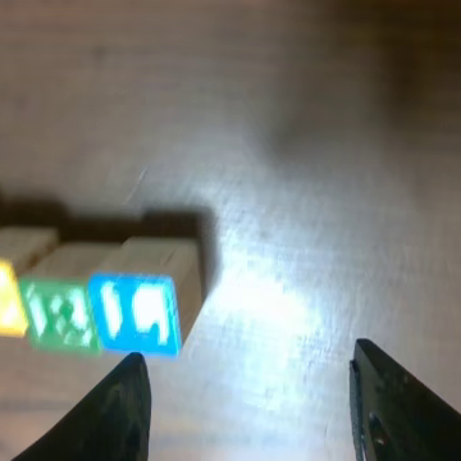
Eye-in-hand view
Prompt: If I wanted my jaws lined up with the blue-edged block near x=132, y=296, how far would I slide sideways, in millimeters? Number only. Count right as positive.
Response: -35

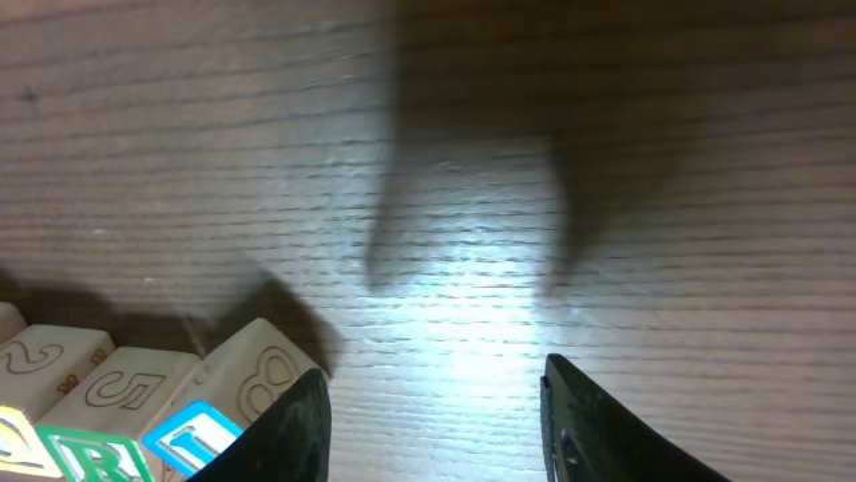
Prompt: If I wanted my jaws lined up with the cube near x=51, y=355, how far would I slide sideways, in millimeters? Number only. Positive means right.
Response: -110

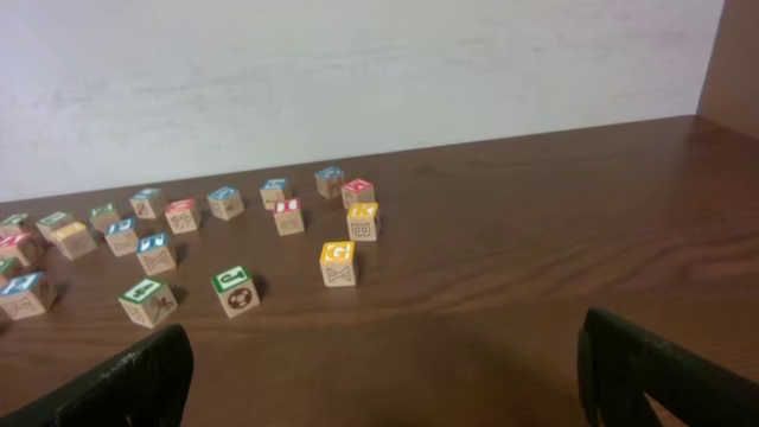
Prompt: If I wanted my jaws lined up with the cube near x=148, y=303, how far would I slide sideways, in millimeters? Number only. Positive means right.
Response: -198

